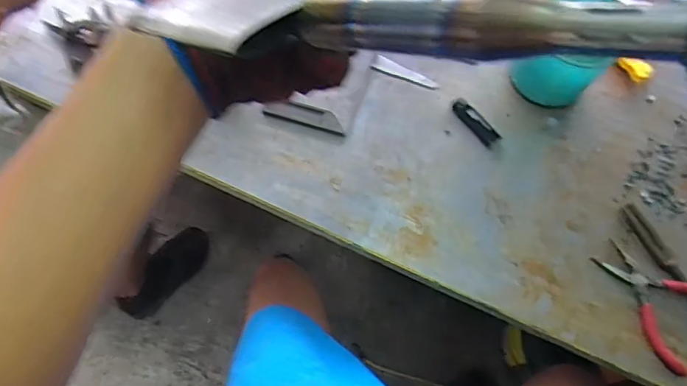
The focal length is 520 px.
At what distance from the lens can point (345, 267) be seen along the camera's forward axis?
1.346 metres

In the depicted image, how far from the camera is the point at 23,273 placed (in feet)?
0.772

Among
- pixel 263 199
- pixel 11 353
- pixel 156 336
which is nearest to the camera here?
pixel 11 353

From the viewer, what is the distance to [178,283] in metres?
1.301

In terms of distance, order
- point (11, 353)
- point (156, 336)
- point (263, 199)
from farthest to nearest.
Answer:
point (156, 336) > point (263, 199) > point (11, 353)

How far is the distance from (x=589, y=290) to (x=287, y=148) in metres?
0.391

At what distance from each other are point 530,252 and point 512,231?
31mm

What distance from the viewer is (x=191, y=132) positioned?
277 millimetres

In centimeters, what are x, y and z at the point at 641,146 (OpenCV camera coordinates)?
(38.9, -6.0, 68.3)

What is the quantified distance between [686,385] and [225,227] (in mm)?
1087

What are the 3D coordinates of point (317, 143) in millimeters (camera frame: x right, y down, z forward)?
(-33, -63, 660)

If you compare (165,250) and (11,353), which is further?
(165,250)

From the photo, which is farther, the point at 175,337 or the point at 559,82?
the point at 175,337

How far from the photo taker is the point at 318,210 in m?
0.613

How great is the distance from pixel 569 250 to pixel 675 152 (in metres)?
0.215

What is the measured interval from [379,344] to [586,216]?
0.798 meters

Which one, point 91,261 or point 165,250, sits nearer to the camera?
point 91,261

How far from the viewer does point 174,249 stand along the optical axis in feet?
4.267

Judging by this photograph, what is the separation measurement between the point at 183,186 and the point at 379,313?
1.994 feet

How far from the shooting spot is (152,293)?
50.49 inches

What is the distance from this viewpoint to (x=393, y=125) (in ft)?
2.212

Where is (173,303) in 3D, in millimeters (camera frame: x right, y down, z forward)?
(-419, 273, 1292)

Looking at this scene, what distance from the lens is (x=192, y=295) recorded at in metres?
1.287
